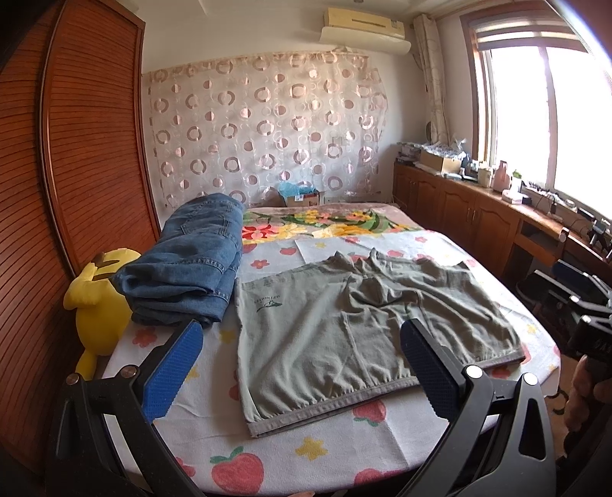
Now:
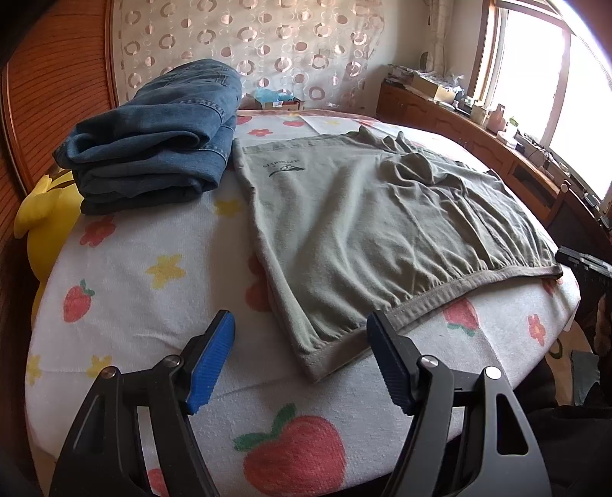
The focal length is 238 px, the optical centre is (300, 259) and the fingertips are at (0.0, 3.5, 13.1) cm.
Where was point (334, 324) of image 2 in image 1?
[269, 410]
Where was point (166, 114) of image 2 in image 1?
[184, 273]
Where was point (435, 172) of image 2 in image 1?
[391, 292]
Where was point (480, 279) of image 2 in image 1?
[394, 386]
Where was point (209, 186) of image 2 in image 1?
[216, 320]
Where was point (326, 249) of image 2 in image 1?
[274, 369]
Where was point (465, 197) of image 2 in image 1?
[420, 307]
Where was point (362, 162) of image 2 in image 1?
[326, 294]
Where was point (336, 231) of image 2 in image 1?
[284, 358]
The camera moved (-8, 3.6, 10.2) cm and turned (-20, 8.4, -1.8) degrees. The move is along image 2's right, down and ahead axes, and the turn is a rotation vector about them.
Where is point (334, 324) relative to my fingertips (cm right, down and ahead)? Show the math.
Match in image 1: (269, 410)
Lens distortion: too large to triangulate
Depth ≈ 11.9 cm
Right of the camera ≈ 1.8 cm
Down from the camera ≈ 3.4 cm
From the fingertips = (right, down, depth) - fingertips = (1.8, 3.4, 11.9) - (0.0, 3.5, 13.1) = (1.8, -0.1, -1.2) cm
Between the fingers? yes
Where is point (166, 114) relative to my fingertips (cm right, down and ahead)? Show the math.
Match in image 1: (184, 273)
Lens distortion: too large to triangulate
Depth ≈ 14.1 cm
Right of the camera ≈ -10.6 cm
Down from the camera ≈ -11.5 cm
From the fingertips = (right, down, depth) - fingertips = (-10.6, -11.5, 14.1) - (0.0, 3.5, 13.1) = (-10.6, -15.0, 1.0) cm
Between the fingers? no
